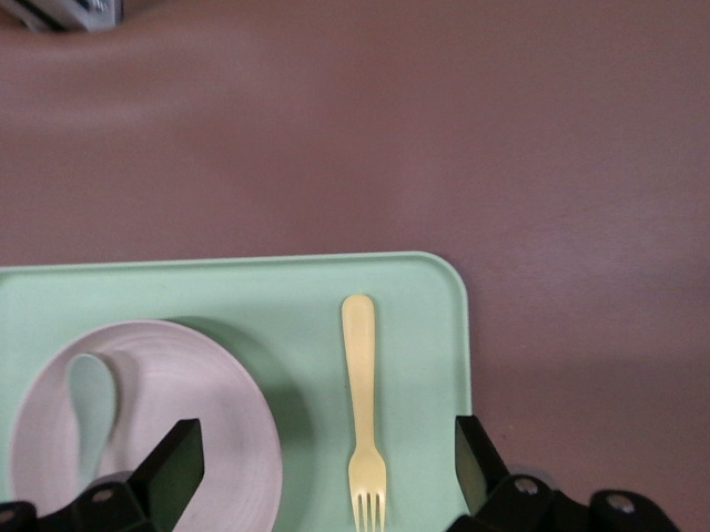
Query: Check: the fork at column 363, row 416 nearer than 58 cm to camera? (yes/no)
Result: yes
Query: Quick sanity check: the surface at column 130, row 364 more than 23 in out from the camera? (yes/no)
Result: no
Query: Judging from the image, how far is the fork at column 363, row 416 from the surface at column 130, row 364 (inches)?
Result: around 7.0 in
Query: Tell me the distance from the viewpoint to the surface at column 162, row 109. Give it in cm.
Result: around 33.2 cm
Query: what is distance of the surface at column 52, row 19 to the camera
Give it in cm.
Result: around 34.5 cm
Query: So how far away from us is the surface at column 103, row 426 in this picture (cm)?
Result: around 30.3 cm
